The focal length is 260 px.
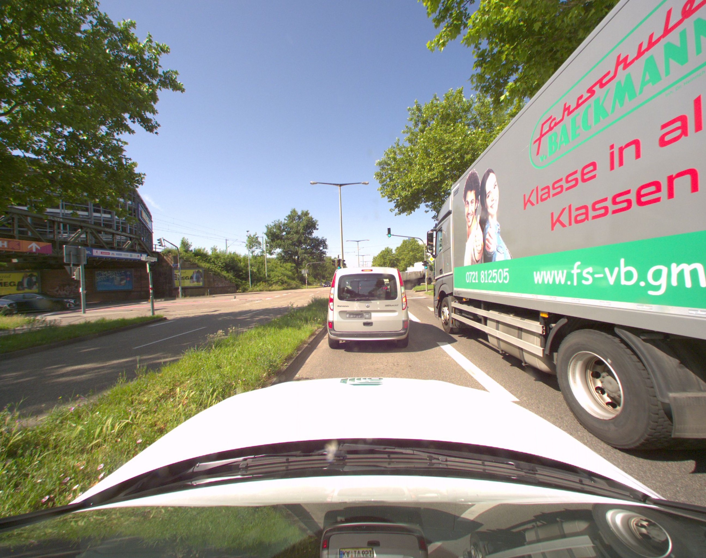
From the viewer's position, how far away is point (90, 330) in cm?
958

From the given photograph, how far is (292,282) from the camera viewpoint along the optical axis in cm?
5725

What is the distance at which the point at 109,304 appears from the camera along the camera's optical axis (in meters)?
28.3

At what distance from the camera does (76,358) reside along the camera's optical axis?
6358 millimetres

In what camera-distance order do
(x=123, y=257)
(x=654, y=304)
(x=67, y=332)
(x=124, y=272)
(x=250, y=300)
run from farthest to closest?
(x=124, y=272) → (x=123, y=257) → (x=250, y=300) → (x=67, y=332) → (x=654, y=304)

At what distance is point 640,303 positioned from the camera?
1995 millimetres

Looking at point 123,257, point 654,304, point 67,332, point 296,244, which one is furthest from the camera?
point 296,244

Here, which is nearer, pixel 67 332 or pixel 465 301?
pixel 465 301

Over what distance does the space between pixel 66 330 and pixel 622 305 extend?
14.4m

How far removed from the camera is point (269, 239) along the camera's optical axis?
7029cm

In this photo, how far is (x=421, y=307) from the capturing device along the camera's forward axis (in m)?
13.9

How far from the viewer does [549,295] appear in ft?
10.2

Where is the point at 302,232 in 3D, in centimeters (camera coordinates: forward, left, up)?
(6904, 1445, 1160)

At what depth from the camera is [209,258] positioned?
44612 mm

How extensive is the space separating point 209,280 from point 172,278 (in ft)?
15.3

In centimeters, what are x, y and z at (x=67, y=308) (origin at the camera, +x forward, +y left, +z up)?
(2245, 2467, -259)

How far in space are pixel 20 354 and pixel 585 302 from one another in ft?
40.1

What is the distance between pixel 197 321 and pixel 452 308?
1112 centimetres

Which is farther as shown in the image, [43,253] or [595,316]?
[43,253]

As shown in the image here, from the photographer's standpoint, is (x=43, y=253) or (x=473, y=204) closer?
(x=473, y=204)

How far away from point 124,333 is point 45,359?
372 centimetres

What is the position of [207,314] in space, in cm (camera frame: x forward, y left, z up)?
(1528, 869, -210)

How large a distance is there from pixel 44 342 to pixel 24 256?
30556 mm
